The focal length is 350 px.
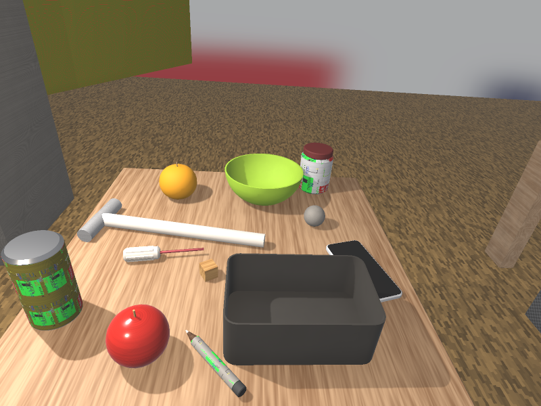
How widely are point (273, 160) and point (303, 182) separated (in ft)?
0.294

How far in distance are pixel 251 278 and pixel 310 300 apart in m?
0.096

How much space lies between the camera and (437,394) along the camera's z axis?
430 mm

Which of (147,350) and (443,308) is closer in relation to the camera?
(147,350)

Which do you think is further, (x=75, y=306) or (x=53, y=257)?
(x=75, y=306)

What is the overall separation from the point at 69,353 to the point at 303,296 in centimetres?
32.4

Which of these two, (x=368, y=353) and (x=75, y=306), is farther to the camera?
(x=75, y=306)

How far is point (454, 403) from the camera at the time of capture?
0.422 m

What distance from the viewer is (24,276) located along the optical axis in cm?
41.4

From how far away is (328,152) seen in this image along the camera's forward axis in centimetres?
78.3

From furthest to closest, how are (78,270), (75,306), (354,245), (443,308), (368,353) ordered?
1. (443,308)
2. (354,245)
3. (78,270)
4. (75,306)
5. (368,353)

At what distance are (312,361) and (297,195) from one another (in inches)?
16.90

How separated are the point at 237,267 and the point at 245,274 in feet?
0.058

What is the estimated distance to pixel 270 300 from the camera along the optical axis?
1.759 feet

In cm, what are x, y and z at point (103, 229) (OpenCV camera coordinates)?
(-31.5, 4.9, 66.4)

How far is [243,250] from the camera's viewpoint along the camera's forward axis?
63.9 centimetres

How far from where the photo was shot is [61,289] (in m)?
0.449

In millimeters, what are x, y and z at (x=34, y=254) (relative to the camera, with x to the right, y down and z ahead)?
(-278, 61, 415)

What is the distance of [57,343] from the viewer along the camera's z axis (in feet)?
1.491

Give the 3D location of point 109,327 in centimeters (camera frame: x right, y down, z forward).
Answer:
(-18.8, 14.6, 41.4)

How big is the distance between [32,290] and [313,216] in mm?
463

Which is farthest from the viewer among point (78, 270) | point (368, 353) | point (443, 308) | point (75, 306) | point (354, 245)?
point (443, 308)

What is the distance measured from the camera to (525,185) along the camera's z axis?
1.678m
